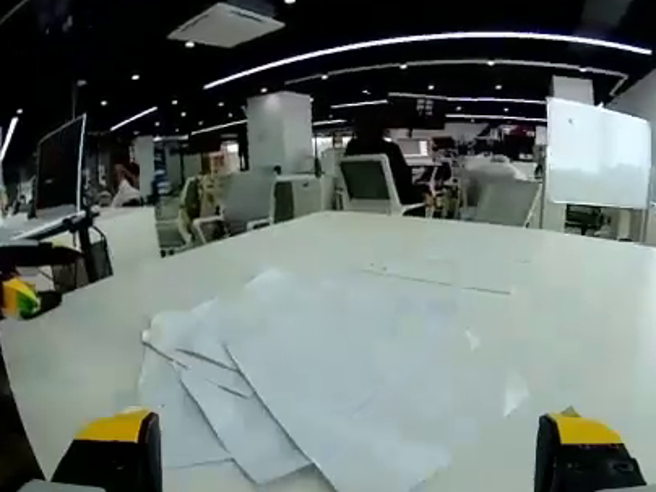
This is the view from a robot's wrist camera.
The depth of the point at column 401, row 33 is 12 ft.
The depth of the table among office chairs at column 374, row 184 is 7 ft.
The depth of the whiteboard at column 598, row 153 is 5 ft.
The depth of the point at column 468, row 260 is 2 ft.
